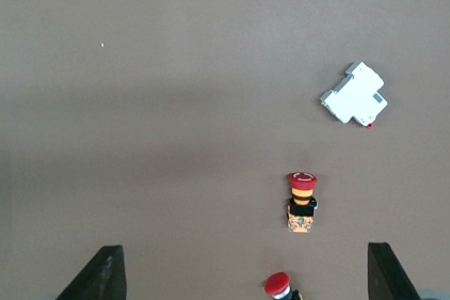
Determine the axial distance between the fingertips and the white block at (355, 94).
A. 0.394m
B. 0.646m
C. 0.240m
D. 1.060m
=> A
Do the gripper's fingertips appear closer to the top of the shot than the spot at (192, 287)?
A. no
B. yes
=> B
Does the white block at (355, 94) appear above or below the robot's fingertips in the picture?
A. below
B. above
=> B
